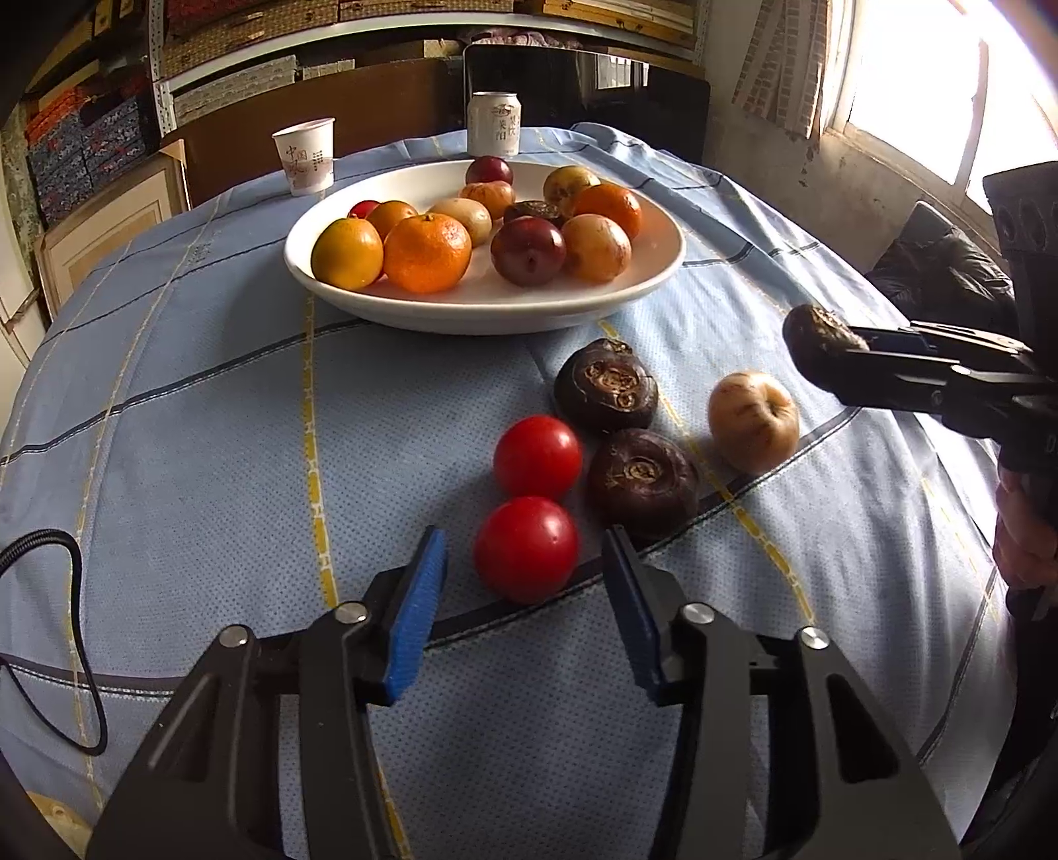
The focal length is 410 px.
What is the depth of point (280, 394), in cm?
17.0
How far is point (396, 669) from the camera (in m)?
0.07
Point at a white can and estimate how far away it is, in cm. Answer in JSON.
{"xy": [494, 114], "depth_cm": 36.6}
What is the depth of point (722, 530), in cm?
14.1
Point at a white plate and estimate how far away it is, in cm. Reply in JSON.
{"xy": [534, 311], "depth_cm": 15.8}
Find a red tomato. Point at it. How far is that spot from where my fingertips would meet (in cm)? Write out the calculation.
Where the fingertips would meet: at (522, 542), depth ≈ 13.1 cm
Red tomato: at (527, 542), depth ≈ 11.1 cm
Forward = object depth - fingertip depth = 11.1 - 13.1 = -2.0 cm
Right of the fingertips ≈ 0.1 cm
Down from the fingertips ≈ -0.5 cm
Total distance = √(forward² + right² + down²) = √((-2.0)² + 0.1² + (-0.5)²) = 2.1 cm
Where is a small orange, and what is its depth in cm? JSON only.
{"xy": [428, 249], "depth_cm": 17.9}
